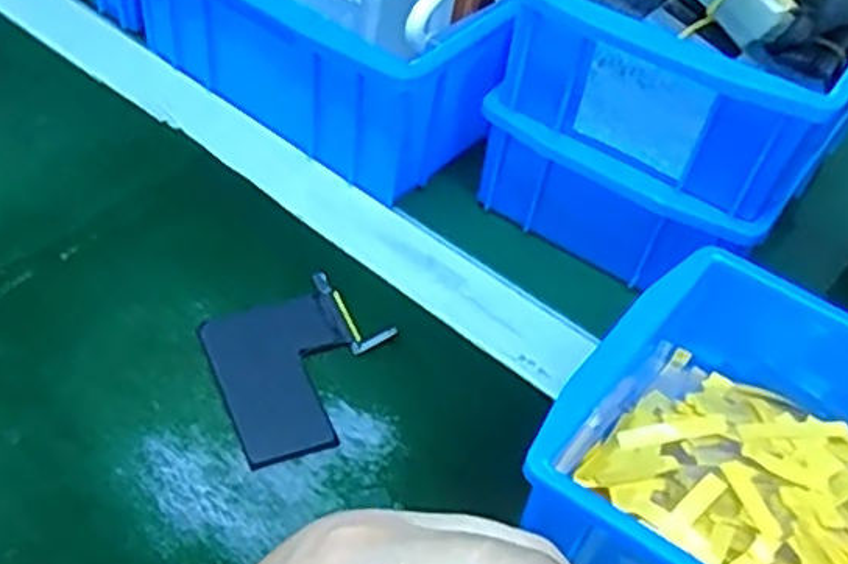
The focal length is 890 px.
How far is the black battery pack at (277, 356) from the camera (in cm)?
37.7
